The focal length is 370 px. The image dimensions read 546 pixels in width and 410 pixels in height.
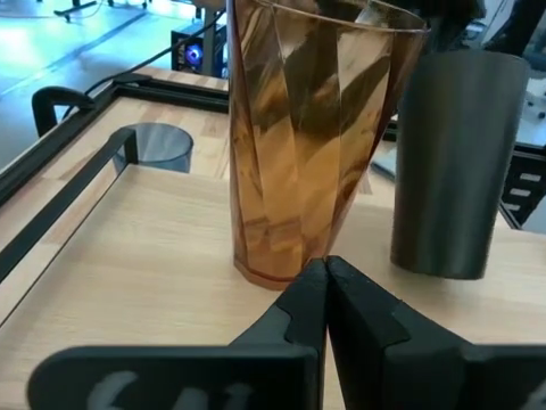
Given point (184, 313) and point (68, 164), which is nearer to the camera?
point (184, 313)

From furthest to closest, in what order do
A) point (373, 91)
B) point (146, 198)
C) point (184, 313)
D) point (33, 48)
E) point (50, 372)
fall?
point (33, 48) → point (146, 198) → point (184, 313) → point (373, 91) → point (50, 372)

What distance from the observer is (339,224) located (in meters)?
0.213

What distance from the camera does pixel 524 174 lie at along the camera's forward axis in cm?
79.7

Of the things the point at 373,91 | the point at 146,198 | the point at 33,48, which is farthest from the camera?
the point at 33,48

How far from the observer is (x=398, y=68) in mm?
146

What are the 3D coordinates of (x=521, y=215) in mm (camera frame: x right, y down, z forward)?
(594, 26, 848)

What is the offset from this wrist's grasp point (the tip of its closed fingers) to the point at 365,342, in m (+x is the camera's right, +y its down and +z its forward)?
(0.002, 0.005, -0.042)

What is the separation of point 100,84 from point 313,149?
711 millimetres

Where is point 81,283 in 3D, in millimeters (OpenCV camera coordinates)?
(-111, 45, 216)

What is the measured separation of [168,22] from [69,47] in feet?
4.677

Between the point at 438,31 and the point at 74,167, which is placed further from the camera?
the point at 74,167

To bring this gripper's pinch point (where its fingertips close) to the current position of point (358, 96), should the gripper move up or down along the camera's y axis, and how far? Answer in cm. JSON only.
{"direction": "up", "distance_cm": 6.4}

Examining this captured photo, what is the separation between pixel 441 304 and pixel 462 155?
0.335ft

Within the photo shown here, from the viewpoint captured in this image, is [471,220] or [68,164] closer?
[471,220]

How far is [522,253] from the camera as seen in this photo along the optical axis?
0.986 ft

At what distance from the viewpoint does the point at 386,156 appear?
0.705 metres

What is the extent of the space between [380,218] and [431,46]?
13.7cm

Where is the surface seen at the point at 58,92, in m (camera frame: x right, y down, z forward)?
(-0.360, -0.188, 0.634)

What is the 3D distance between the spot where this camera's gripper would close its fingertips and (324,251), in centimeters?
11.6

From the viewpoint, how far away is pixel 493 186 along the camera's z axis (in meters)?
0.218

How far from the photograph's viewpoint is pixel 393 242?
0.255 m

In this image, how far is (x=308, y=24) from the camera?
0.133 metres

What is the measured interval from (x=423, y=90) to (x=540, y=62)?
4.290 m

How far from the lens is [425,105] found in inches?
8.43

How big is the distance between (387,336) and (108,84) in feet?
2.663

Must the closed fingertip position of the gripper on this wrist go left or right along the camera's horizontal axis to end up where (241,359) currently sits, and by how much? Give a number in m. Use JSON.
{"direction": "left", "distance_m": 0.018}
